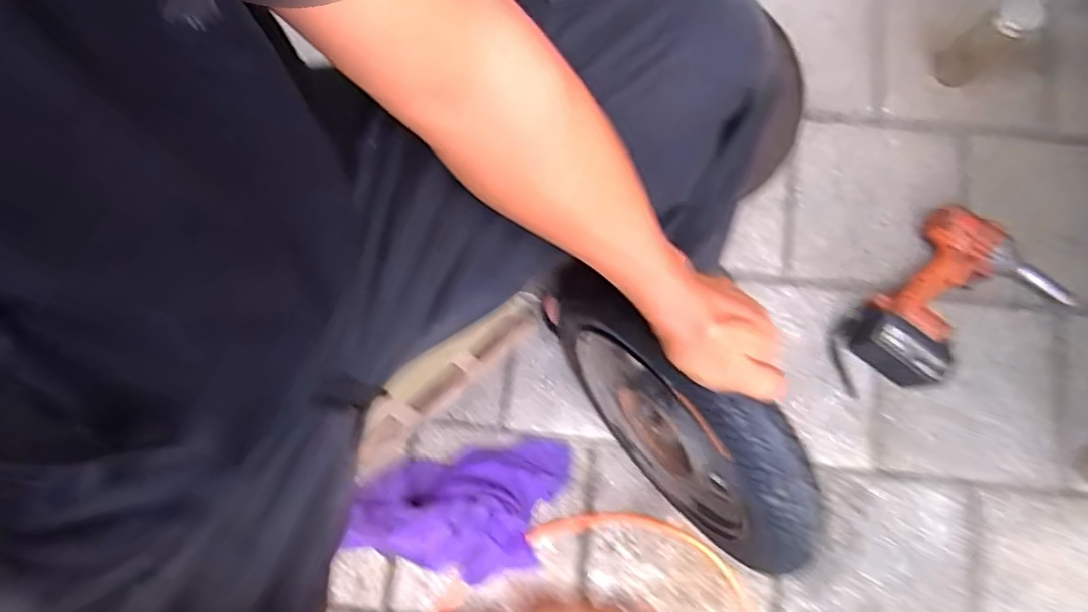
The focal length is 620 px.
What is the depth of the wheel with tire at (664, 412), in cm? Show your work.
Edge pixels: (551, 291), (819, 536)
True span ≈ 37.9 cm
Span in pixels = √((819 − 551)² + (536 − 291)²) = 363 px
Distance = focal length × true span / span in pixels = 620 × 37.9 / 363 = 64.7 cm
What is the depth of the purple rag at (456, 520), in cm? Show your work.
Edge pixels: (357, 491), (560, 491)
True span ≈ 26.1 cm
Span in pixels = 560 − 357 = 203 px
Distance = focal length × true span / span in pixels = 620 × 26.1 / 203 = 79.7 cm
